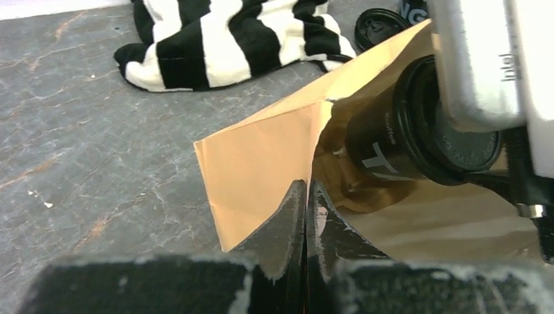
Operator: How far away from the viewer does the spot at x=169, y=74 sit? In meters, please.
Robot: around 0.462 meters
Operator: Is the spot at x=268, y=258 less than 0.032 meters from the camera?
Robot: no
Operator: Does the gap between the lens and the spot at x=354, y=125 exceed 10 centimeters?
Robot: yes
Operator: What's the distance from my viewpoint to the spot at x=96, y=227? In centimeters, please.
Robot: around 37.1 centimeters
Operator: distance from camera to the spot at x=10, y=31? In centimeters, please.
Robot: around 52.4 centimeters
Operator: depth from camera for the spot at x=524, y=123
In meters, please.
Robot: around 0.069 meters
